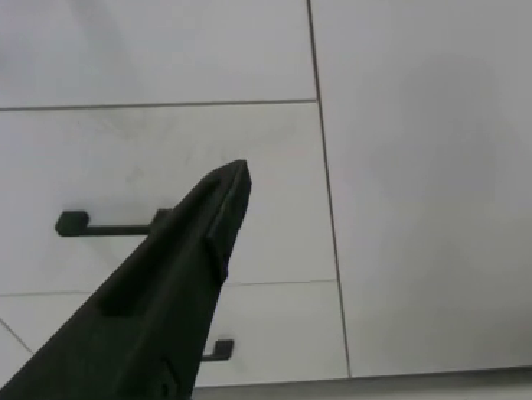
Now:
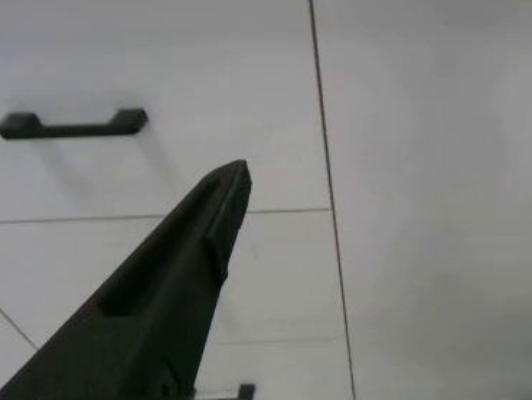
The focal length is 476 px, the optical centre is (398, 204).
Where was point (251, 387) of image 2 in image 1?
[229, 344]
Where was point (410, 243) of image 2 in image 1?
[412, 153]
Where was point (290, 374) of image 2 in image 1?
[274, 328]
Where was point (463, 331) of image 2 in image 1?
[473, 275]
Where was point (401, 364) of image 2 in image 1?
[401, 317]
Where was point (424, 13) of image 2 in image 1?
out of view
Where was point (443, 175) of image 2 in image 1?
[454, 56]
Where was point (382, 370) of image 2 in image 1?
[380, 324]
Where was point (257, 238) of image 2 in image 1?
[227, 144]
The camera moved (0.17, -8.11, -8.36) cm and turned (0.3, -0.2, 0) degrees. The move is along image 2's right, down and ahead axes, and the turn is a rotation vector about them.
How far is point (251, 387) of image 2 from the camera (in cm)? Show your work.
Same point in image 1: (229, 344)
Lens distortion: small
With the camera's turn undone = (229, 344) rotated by (-0.3, 0.2, 0) degrees = (231, 347)
Parallax in y = 347 - 387 = -40 px
Pixels from centre = 347 - 204 = 143 px
Depth = (focal length * move down - pixels from centre * move ahead) / parallax = (476 * (-8.11) - 143 * (-8.36)) / (-40) = (-3860.36 - (-1195.48)) / (-40) = -2664.88 / (-40) = 66.6 cm
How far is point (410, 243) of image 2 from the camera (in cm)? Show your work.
Same point in image 1: (412, 153)
Lens distortion: small
With the camera's turn undone = (412, 153) rotated by (-0.3, 0.2, 0) degrees = (414, 156)
Parallax in y = 156 - 243 = -87 px
Pixels from centre = 156 - 204 = -48 px
Depth = (focal length * move down - pixels from centre * move ahead) / parallax = (476 * (-8.11) - (-48) * (-8.36)) / (-87) = (-3860.36 - 401.28) / (-87) = -4261.64 / (-87) = 49.0 cm
